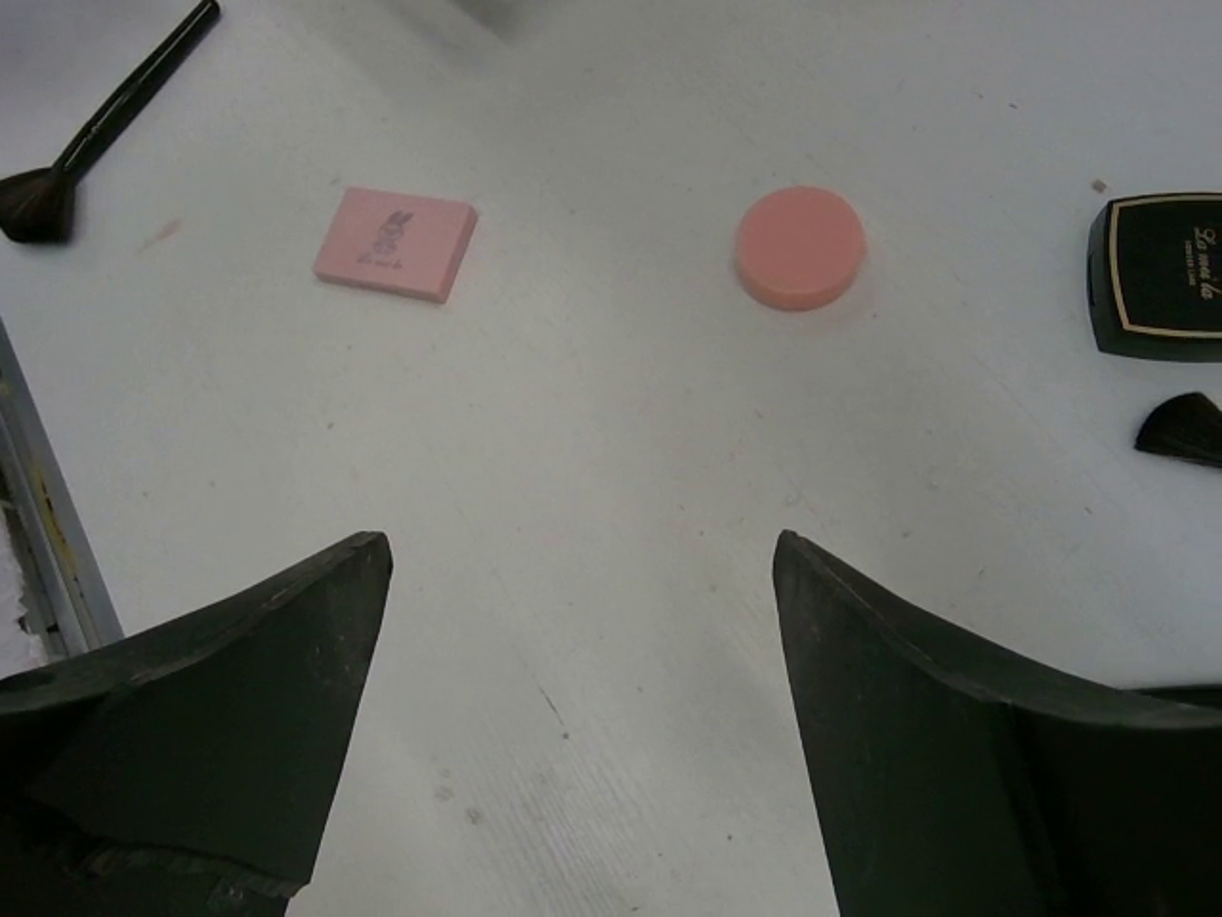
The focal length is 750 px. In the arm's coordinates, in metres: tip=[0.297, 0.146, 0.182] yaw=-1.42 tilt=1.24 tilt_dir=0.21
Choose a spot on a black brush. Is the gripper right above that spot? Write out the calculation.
Black brush: at (1180, 428)
Spot straight below the gripper: (661, 647)
Gap right in the picture ≈ 0.202 m
Gap up in the picture ≈ 0.079 m
Picture right, in the arm's axes = (cos(yaw), sin(yaw)) = (cos(-1.42), sin(-1.42)) = (0.150, -0.989)
Picture up, in the arm's axes = (-sin(yaw), cos(yaw)) = (0.989, 0.150)
Move = gap right · picture right + gap up · picture up = 0.202 · (0.150, -0.989) + 0.079 · (0.989, 0.150) = (0.108, -0.188) m
Target = tip + move = (0.297, 0.146) + (0.108, -0.188) = (0.405, -0.042) m
Distance to move = √(0.108² + (-0.188)²) = 0.217 m
Lined up (within 0.02 m)? 0.217 ≥ 0.02, so no
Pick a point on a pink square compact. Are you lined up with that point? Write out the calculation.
Pink square compact: at (396, 243)
Spot straight below the gripper: (661, 647)
Gap right in the picture ≈ -0.131 m
Gap up in the picture ≈ 0.199 m
Picture right, in the arm's axes = (cos(yaw), sin(yaw)) = (cos(-1.42), sin(-1.42)) = (0.150, -0.989)
Picture up, in the arm's axes = (-sin(yaw), cos(yaw)) = (0.989, 0.150)
Move = gap right · picture right + gap up · picture up = -0.131 · (0.150, -0.989) + 0.199 · (0.989, 0.150) = (0.177, 0.159) m
Target = tip + move = (0.297, 0.146) + (0.177, 0.159) = (0.474, 0.305) m
Distance to move = √(0.177² + 0.159²) = 0.238 m
Lined up (within 0.02 m)? 0.238 ≥ 0.02, so no
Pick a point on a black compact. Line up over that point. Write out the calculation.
Black compact: at (1156, 247)
Spot straight below the gripper: (661, 647)
Gap right in the picture ≈ 0.203 m
Gap up in the picture ≈ 0.151 m
Picture right, in the arm's axes = (cos(yaw), sin(yaw)) = (cos(-1.42), sin(-1.42)) = (0.150, -0.989)
Picture up, in the arm's axes = (-sin(yaw), cos(yaw)) = (0.989, 0.150)
Move = gap right · picture right + gap up · picture up = 0.203 · (0.150, -0.989) + 0.151 · (0.989, 0.150) = (0.180, -0.178) m
Target = tip + move = (0.297, 0.146) + (0.180, -0.178) = (0.477, -0.032) m
Distance to move = √(0.180² + (-0.178)²) = 0.253 m
Already lined up (within 0.02 m)? 0.253 ≥ 0.02, so no
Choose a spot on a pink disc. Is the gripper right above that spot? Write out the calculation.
Pink disc: at (799, 249)
Spot straight below the gripper: (661, 647)
Gap right in the picture ≈ 0.065 m
Gap up in the picture ≈ 0.167 m
Picture right, in the arm's axes = (cos(yaw), sin(yaw)) = (cos(-1.42), sin(-1.42)) = (0.150, -0.989)
Picture up, in the arm's axes = (-sin(yaw), cos(yaw)) = (0.989, 0.150)
Move = gap right · picture right + gap up · picture up = 0.065 · (0.150, -0.989) + 0.167 · (0.989, 0.150) = (0.175, -0.039) m
Target = tip + move = (0.297, 0.146) + (0.175, -0.039) = (0.472, 0.107) m
Distance to move = √(0.175² + (-0.039)²) = 0.179 m
Lined up (within 0.02 m)? 0.179 ≥ 0.02, so no
